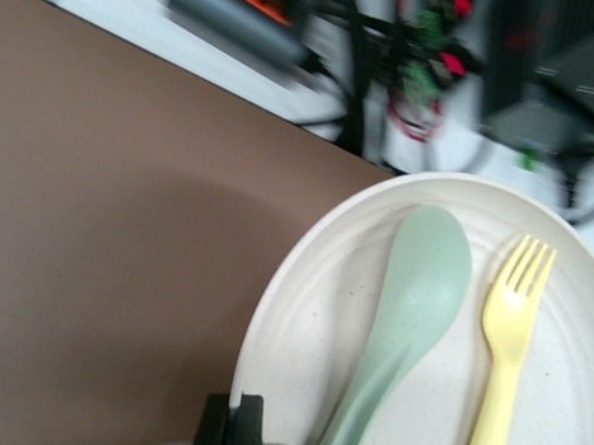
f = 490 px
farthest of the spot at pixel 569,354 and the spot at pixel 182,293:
the spot at pixel 182,293
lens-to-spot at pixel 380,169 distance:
0.364 meters
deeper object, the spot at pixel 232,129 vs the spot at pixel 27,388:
the spot at pixel 232,129
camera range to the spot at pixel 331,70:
0.354 meters
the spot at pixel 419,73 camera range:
0.369 meters
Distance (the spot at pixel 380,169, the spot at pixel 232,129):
0.113 meters
